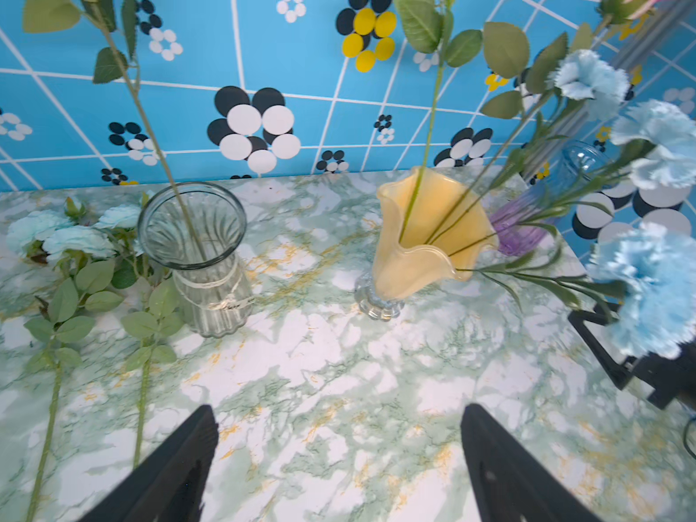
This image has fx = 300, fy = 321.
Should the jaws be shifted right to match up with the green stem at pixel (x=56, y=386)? No.
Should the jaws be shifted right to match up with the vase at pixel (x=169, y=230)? No.
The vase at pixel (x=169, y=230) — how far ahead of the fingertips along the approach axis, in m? 0.219 m.
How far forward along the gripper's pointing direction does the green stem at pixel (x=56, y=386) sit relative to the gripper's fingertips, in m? 0.194 m.
